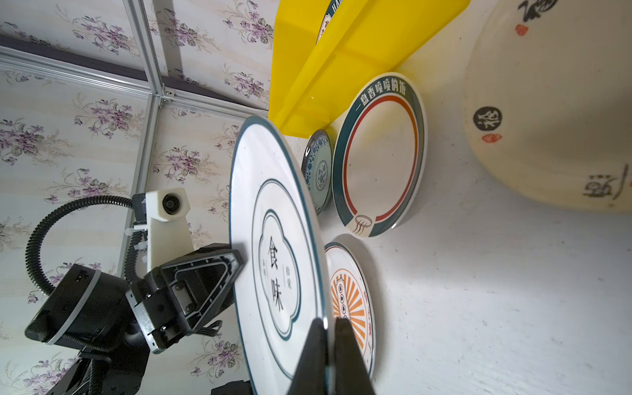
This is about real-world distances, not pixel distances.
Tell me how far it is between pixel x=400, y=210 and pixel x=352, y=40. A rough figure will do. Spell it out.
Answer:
sixteen centimetres
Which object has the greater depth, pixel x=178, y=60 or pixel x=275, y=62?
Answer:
pixel x=178, y=60
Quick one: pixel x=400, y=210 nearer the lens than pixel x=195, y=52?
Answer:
yep
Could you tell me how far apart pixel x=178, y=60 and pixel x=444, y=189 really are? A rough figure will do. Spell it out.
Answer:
eighty-nine centimetres
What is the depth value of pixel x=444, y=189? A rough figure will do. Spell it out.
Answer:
twenty centimetres
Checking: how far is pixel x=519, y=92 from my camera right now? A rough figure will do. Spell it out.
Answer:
fifteen centimetres
